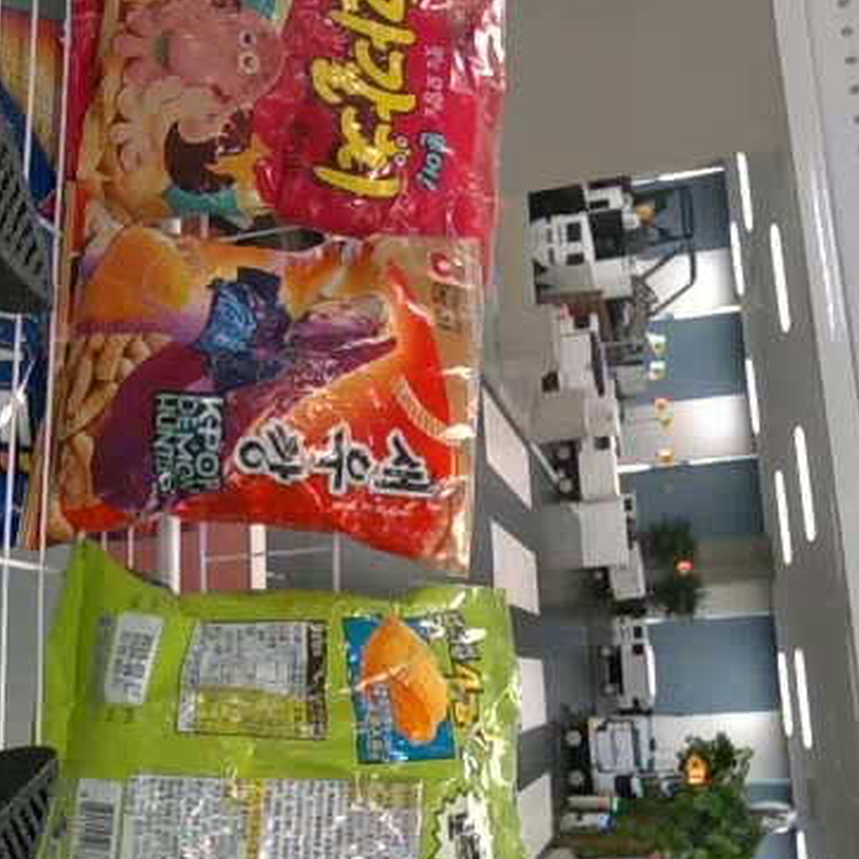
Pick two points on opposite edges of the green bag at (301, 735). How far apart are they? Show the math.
Real size ≈ 21.6 cm
Endpoints: (45, 725), (515, 745)
Size in the image = √((515 - 45)² + (745 - 725)²) = 470 px
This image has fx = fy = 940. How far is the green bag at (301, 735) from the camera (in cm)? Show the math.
Depth = focal length × real size / size in the image = 940 × 21.6 / 470 = 43.2 cm
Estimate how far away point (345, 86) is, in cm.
45.5
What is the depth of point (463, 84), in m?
0.488
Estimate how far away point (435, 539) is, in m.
0.422
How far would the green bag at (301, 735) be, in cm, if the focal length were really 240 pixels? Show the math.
Depth = focal length × real size / size in the image = 240 × 21.6 / 470 = 11.0 cm
